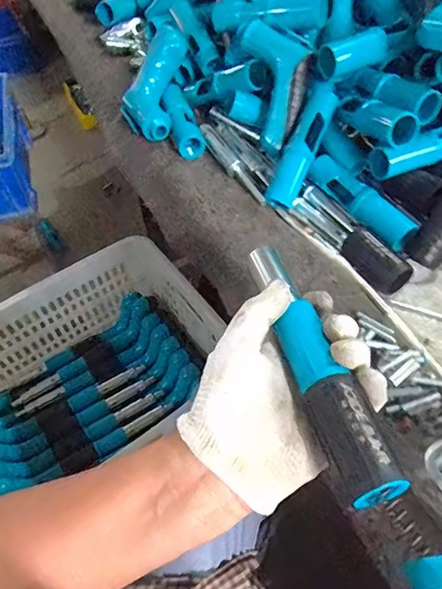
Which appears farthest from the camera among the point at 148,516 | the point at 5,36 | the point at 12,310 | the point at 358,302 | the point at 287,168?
the point at 5,36

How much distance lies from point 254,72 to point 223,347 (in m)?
0.328

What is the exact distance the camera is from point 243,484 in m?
0.228

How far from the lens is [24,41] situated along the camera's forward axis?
141.7cm

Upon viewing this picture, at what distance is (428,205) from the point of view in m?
0.403

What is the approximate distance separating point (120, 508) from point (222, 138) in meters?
0.370

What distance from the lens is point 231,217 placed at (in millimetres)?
438

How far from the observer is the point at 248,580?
0.431 m

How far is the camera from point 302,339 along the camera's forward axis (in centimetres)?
27.0

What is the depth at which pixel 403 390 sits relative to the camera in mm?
323

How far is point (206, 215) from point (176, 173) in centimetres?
6.3

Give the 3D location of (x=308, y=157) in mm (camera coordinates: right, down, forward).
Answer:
(84, -131, 434)

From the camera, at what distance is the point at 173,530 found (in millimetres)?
242

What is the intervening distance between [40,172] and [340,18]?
105.6 cm

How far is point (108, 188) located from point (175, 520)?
3.790 feet

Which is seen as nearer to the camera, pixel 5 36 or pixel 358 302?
pixel 358 302

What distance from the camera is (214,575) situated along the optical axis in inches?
16.54

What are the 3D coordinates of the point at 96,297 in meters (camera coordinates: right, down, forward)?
(-0.242, 0.005, 0.881)

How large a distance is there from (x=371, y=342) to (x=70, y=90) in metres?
1.223

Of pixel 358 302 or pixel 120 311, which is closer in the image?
pixel 358 302

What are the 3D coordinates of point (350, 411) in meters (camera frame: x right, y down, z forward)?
(0.067, 0.060, 0.234)

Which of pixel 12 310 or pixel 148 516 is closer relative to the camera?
pixel 148 516

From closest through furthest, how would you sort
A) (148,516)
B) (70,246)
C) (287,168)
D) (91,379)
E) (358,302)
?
(148,516) < (358,302) < (287,168) < (91,379) < (70,246)
